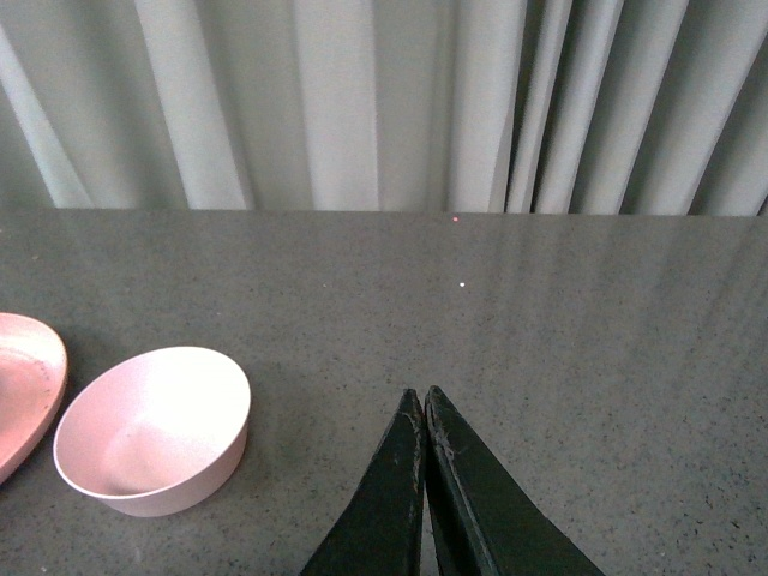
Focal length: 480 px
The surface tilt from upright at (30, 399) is 77°.
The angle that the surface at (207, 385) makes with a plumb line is 30°.
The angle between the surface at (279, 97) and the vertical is 3°.
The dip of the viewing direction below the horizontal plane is 35°.
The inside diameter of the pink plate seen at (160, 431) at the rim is 118 millimetres.
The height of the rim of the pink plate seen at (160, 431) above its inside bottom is 41 millimetres.
